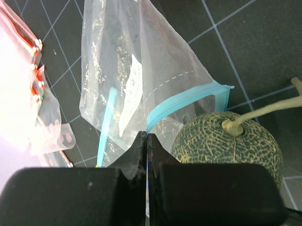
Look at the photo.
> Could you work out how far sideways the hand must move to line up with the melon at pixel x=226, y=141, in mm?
73 mm right
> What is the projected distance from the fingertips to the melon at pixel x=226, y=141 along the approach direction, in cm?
approx. 0.8 cm
